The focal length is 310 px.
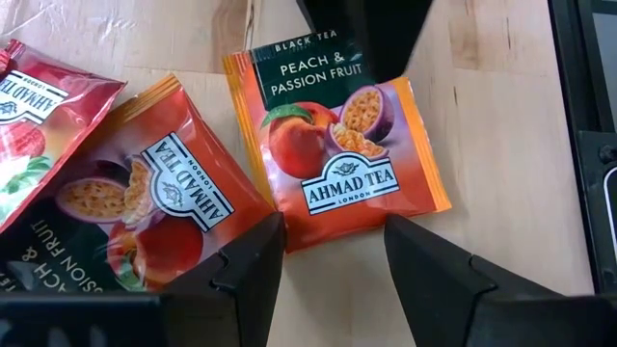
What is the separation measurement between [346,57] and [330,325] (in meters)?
0.086

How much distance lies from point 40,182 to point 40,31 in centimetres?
5.6

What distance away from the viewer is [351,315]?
0.322 ft

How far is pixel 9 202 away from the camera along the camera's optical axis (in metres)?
0.087

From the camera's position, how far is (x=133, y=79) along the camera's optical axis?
106 millimetres

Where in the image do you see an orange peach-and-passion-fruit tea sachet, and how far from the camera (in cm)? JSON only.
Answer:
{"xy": [337, 145], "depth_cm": 10.6}

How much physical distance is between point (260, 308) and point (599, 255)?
12.2 centimetres

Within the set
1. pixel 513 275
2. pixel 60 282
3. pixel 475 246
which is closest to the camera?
pixel 513 275

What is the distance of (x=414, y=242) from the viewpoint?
8.4 cm

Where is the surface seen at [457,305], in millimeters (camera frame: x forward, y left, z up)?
(65, -31, -27)

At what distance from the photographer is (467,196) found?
0.364 ft

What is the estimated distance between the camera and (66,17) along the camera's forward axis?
4.21 inches

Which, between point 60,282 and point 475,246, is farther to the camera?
point 475,246

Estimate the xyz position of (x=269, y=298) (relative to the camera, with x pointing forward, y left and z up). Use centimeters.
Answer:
(8.5, 1.1, -3.3)

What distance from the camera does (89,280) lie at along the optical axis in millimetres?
88

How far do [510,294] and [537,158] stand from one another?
3.16 inches

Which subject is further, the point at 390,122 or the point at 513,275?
the point at 390,122

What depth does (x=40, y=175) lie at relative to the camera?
0.089 m
